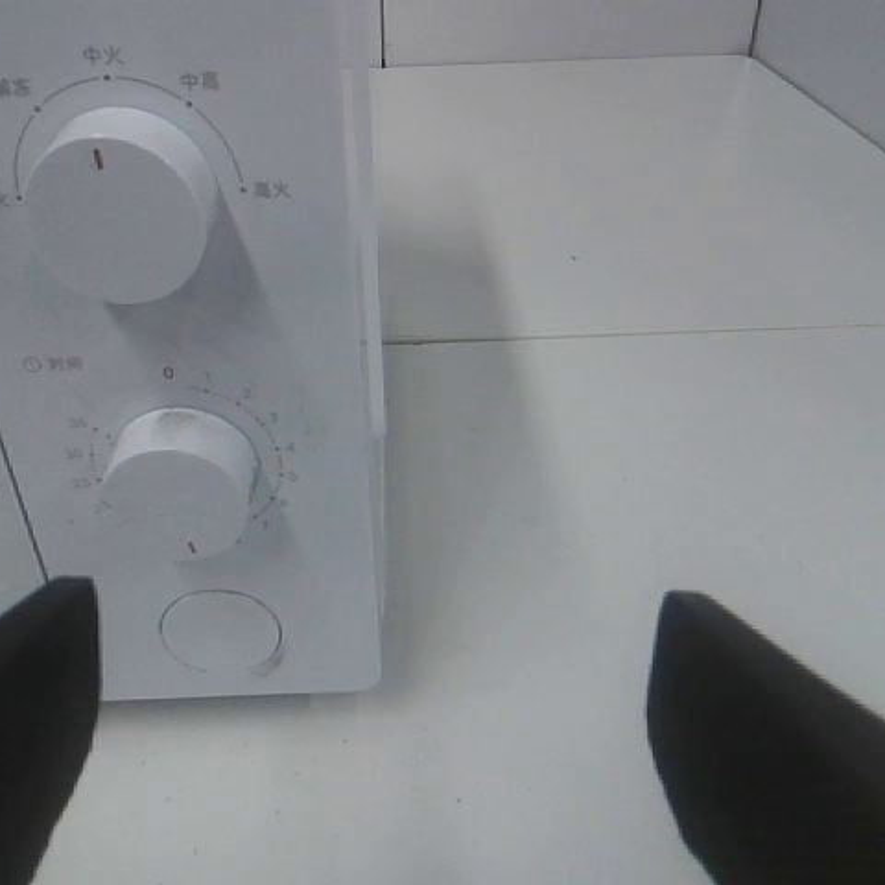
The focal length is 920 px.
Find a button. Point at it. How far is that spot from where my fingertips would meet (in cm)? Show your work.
Where the fingertips would meet: pixel (386, 648), depth ≈ 12.0 cm
Button: pixel (222, 633), depth ≈ 27.3 cm
Forward = object depth - fingertip depth = 27.3 - 12.0 = 15.3 cm
Right of the fingertips ≈ -4.8 cm
Down from the fingertips ≈ 3.5 cm
Total distance = √(forward² + right² + down²) = √(15.3² + (-4.8)² + 3.5²) = 16.4 cm
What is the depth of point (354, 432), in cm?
23.7
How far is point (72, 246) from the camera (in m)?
0.191
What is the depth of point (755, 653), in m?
0.103
